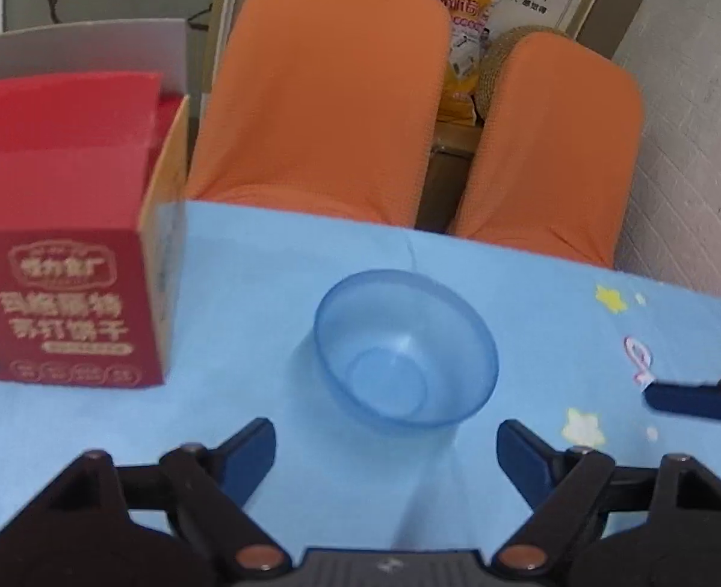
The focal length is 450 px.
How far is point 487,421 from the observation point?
10.15 inches

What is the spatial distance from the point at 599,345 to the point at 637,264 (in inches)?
31.03

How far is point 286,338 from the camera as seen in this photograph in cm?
26.5

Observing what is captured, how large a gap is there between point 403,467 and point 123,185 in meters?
0.190

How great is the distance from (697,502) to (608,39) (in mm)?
1403

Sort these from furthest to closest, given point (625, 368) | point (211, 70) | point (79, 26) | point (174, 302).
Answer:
point (211, 70) → point (625, 368) → point (174, 302) → point (79, 26)

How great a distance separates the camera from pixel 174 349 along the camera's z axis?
0.240 m

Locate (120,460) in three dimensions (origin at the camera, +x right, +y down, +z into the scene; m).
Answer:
(-0.121, 0.080, 0.189)

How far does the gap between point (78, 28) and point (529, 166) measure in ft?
2.553

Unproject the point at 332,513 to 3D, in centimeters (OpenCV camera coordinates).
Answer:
(-1.5, 10.7, 20.0)

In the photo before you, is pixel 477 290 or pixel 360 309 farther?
pixel 477 290

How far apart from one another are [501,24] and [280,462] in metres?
1.230

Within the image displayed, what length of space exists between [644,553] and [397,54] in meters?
0.715

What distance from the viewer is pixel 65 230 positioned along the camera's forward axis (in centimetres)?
13.8

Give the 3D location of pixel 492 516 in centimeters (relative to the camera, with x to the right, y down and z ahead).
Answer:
(7.0, 12.1, 21.5)

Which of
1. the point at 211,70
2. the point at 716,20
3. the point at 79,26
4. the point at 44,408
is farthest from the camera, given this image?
the point at 211,70

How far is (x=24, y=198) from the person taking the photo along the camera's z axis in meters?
0.130

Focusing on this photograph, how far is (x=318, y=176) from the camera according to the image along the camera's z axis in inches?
28.86

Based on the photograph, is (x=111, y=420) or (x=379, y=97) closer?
(x=111, y=420)

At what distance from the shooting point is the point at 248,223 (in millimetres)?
325

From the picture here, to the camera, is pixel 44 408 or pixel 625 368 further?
pixel 625 368

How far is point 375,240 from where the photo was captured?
13.63 inches

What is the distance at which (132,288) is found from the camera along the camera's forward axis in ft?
0.544
